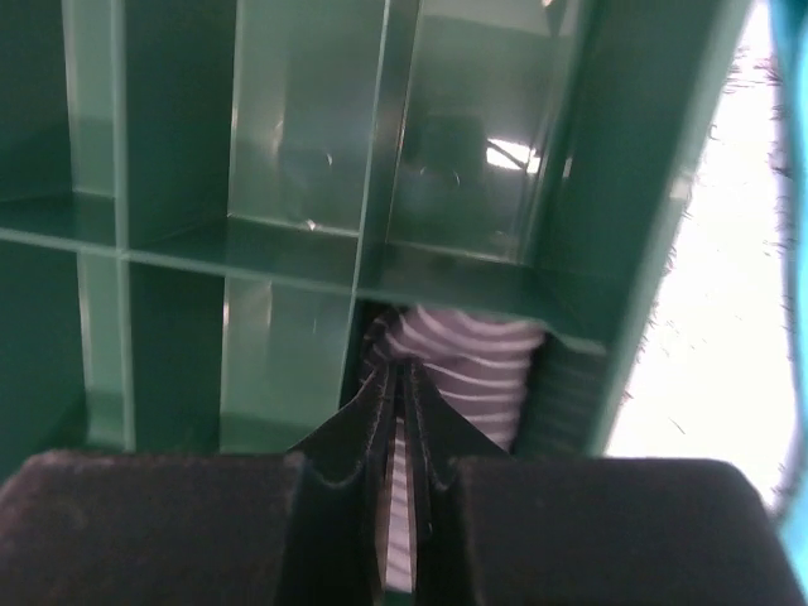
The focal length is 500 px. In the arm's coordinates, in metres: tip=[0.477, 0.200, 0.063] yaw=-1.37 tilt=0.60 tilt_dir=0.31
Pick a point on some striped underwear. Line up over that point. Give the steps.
Striped underwear: pixel (475, 356)
Where the gripper would land: (410, 323)
Offset right in the picture ≈ 0.022 m
Offset up in the picture ≈ 0.008 m, ignoring height (the point only appears below the landing spot because of the viewpoint)
Picture right, in the arm's axes = (cos(yaw), sin(yaw)) = (cos(-1.37), sin(-1.37)) = (0.199, -0.980)
Picture up, in the arm's axes = (-sin(yaw), cos(yaw)) = (0.980, 0.199)
Move = offset right × picture right + offset up × picture up = 0.022 × (0.199, -0.980) + 0.008 × (0.980, 0.199) = (0.012, -0.020) m
New position = tip + move = (0.477, 0.200) + (0.012, -0.020) = (0.489, 0.180) m
Length of the move = √(0.012² + (-0.020)²) = 0.023 m
Lined up to begin with (within 0.02 m)? 0.023 ≥ 0.02, so no
